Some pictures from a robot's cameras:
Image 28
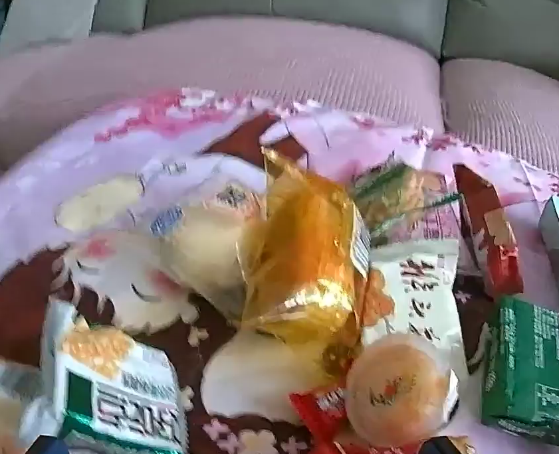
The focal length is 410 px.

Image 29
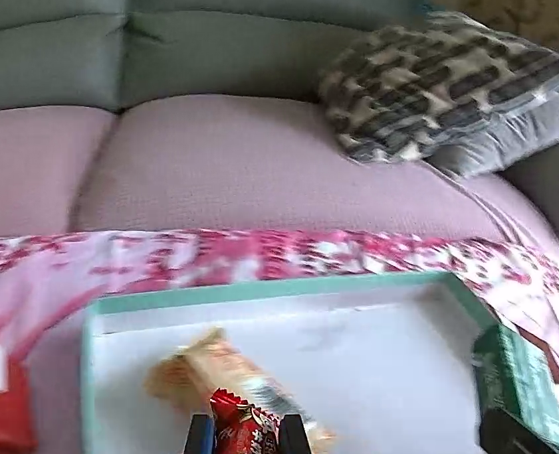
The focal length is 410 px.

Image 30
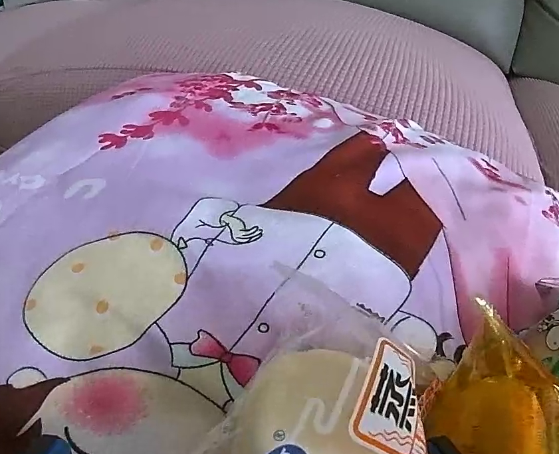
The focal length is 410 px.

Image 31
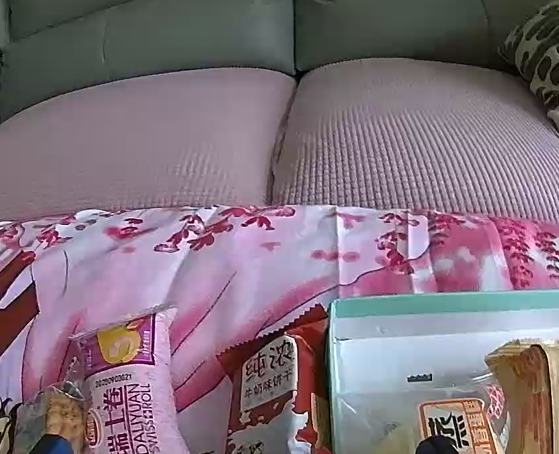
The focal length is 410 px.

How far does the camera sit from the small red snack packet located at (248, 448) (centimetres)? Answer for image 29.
It's 10.0 cm away.
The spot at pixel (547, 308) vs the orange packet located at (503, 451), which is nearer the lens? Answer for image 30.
The orange packet located at (503, 451) is closer.
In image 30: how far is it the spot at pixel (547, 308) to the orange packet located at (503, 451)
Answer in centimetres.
Looks like 11.0 cm.
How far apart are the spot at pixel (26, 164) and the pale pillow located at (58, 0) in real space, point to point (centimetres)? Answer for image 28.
~100.3 cm
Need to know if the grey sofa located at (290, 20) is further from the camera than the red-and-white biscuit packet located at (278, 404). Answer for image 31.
Yes.
